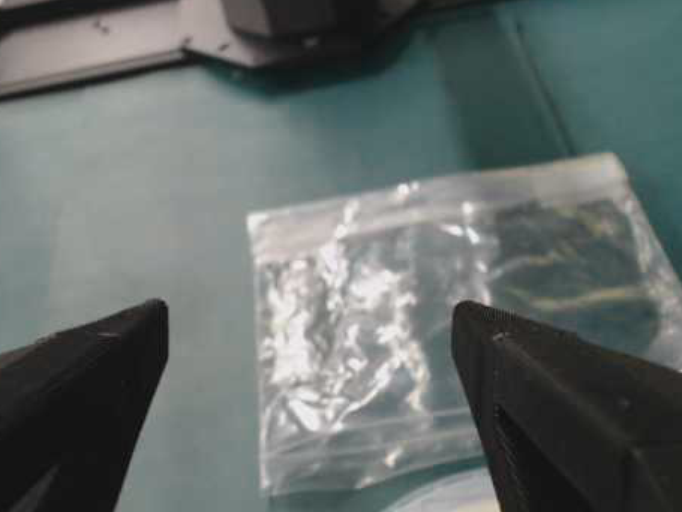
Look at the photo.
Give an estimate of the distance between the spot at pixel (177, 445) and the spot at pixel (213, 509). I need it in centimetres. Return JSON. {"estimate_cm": 4.6}
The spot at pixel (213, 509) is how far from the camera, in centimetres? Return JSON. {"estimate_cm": 45.2}
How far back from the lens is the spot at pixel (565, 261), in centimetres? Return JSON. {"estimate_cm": 53.0}
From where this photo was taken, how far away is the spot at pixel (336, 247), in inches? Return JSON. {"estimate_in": 22.5}
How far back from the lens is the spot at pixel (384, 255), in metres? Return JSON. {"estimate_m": 0.559}
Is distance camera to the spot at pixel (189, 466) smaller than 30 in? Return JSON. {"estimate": true}
